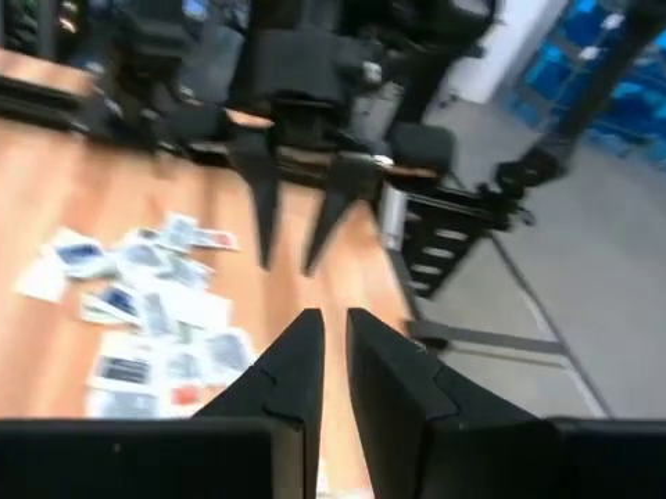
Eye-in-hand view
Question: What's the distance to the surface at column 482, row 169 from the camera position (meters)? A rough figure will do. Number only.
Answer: 3.20

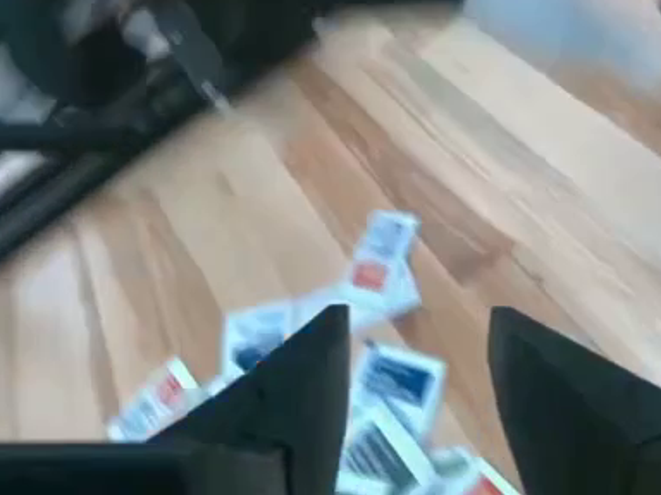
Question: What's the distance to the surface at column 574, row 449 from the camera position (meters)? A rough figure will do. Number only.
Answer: 0.07

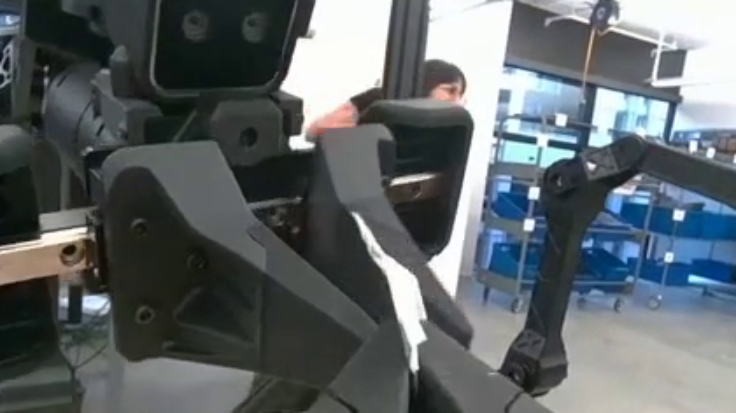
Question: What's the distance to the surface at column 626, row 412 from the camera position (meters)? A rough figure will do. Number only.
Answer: 3.00

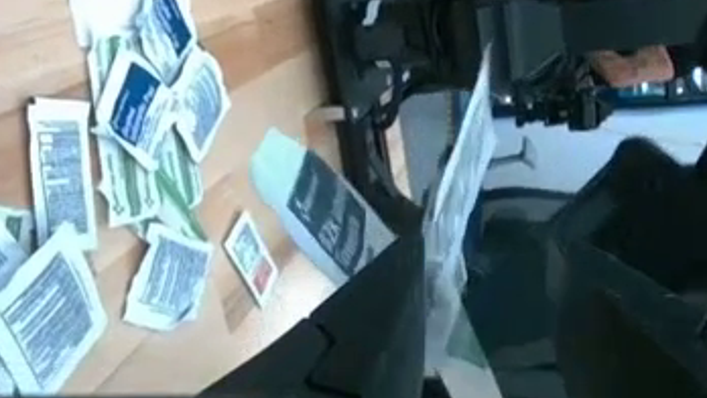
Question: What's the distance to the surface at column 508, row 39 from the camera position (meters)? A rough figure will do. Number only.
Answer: 0.48

